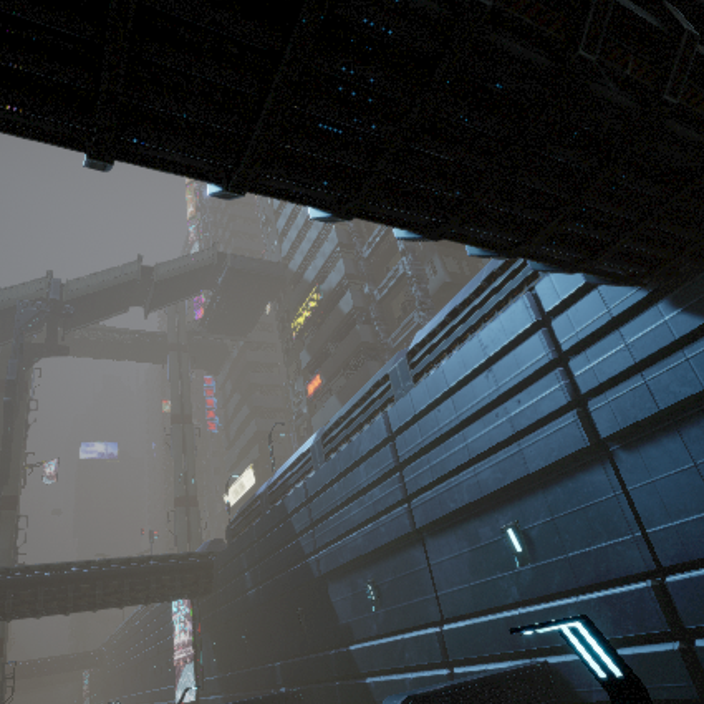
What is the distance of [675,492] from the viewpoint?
8.88 m

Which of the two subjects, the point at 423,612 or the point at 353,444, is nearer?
the point at 423,612

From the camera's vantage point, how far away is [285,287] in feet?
168

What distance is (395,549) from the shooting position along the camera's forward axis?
1518 cm

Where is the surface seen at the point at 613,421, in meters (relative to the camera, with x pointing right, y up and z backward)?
(4.66, -1.26, -9.71)

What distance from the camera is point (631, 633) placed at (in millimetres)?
8961

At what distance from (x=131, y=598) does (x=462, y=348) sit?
2384 cm

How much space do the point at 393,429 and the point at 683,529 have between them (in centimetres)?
796

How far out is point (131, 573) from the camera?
2684 cm

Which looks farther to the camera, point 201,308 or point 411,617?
point 201,308

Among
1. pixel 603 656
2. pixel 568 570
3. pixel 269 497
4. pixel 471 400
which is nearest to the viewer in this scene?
pixel 603 656

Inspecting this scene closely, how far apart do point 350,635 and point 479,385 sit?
9.83 metres

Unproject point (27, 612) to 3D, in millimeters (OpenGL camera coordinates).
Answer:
(-15949, -12754, -24437)

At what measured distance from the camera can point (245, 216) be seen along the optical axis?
75.5 metres

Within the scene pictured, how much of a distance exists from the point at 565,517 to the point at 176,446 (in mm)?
48655

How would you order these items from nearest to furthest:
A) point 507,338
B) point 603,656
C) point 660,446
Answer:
1. point 603,656
2. point 660,446
3. point 507,338

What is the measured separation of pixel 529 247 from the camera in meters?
7.42

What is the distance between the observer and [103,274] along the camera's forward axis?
41470mm

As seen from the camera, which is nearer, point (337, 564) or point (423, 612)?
point (423, 612)

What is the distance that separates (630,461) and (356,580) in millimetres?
10170

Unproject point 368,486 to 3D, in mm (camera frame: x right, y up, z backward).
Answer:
(484, -4207, -16381)

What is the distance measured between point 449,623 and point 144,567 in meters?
20.0

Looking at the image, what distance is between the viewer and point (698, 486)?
8603mm
